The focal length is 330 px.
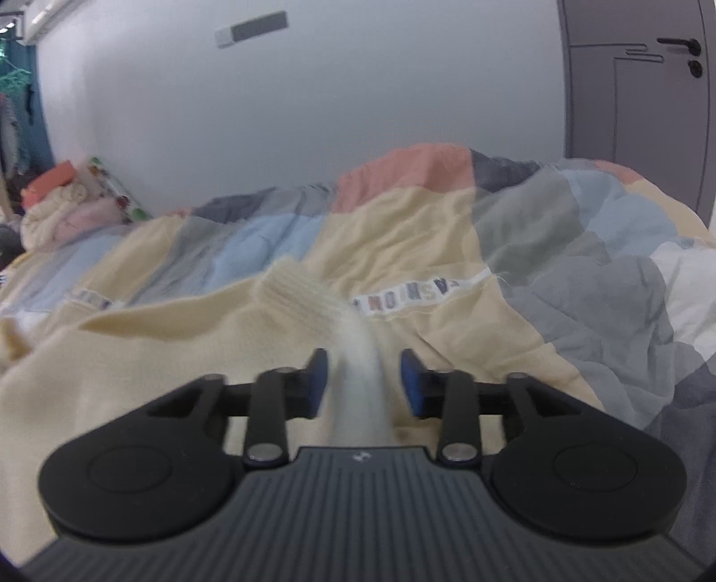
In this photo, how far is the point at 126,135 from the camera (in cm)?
142.4

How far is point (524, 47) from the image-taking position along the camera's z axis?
117.5cm

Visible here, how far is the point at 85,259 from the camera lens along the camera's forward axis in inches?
22.05

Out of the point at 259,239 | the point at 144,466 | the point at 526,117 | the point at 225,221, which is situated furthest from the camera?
the point at 526,117

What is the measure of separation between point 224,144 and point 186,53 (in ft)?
1.820

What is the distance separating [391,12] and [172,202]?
1.535m

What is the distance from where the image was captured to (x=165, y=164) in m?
1.537

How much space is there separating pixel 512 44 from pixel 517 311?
1575 millimetres

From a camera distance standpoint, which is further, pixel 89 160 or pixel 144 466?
pixel 89 160

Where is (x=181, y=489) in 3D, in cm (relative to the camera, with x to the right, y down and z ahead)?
(-3.1, 3.6, 4.1)

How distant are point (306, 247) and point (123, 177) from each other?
6.119 ft

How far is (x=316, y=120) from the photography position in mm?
1428

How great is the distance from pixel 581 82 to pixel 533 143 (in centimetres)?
43.2

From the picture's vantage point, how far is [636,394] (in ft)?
0.476

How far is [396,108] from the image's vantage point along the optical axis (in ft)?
4.553

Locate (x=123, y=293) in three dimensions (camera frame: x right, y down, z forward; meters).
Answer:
(-0.377, 0.029, 0.421)

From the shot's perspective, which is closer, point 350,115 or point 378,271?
point 378,271

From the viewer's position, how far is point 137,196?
1645 millimetres

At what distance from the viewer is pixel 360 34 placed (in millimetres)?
1197

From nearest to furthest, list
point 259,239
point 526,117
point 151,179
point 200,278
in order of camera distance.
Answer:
point 200,278 < point 259,239 < point 526,117 < point 151,179

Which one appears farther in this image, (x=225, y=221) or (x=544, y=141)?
(x=544, y=141)

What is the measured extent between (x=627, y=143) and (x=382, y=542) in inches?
57.63

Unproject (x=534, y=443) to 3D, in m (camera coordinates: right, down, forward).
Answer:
(0.034, 0.034, 0.054)
